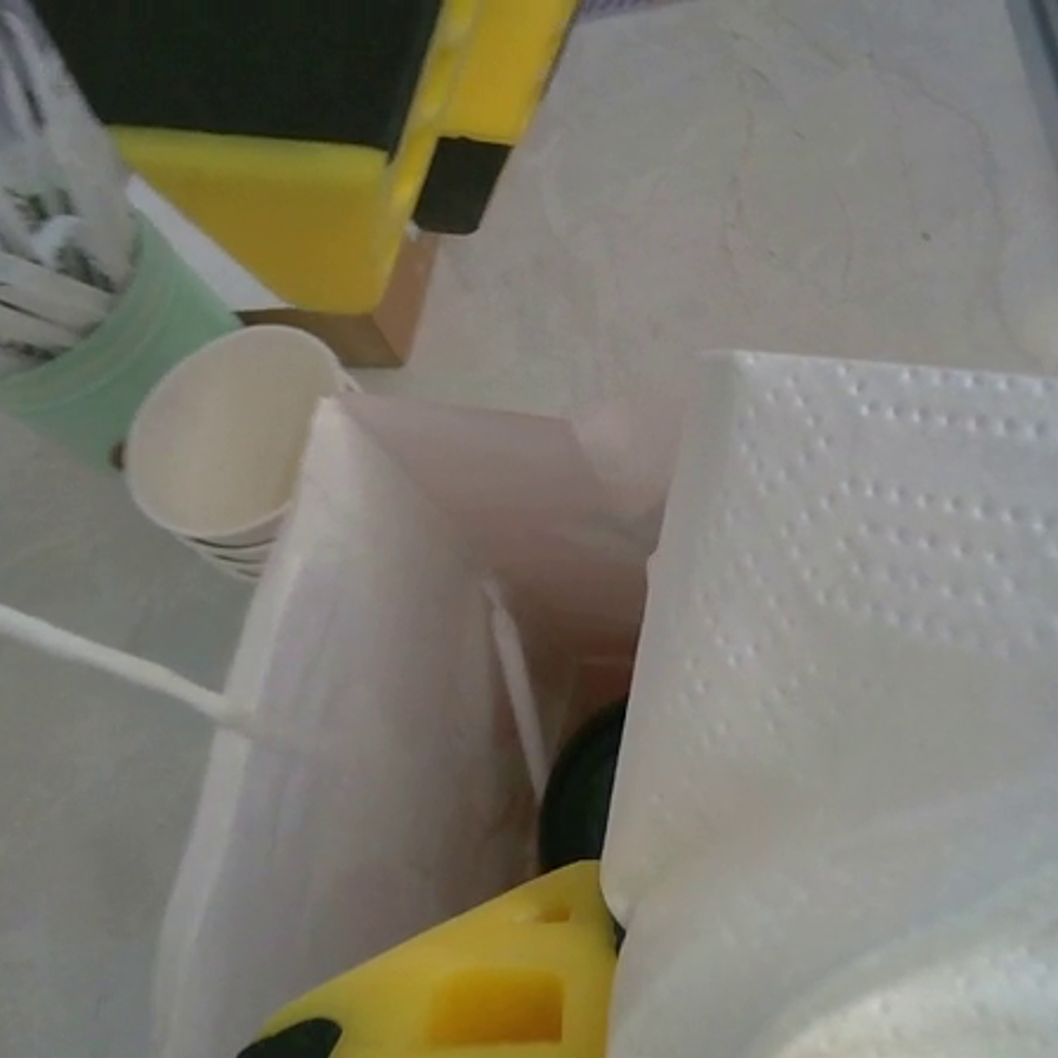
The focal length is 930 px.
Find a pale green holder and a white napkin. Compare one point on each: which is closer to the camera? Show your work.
Pale green holder: pixel (86, 395), depth ≈ 38.7 cm
White napkin: pixel (1000, 832), depth ≈ 5.5 cm
Depths: 5.5 < 38.7
Closer to the camera: white napkin
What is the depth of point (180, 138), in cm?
10.9
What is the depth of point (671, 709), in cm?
6.8
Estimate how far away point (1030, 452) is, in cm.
5.7
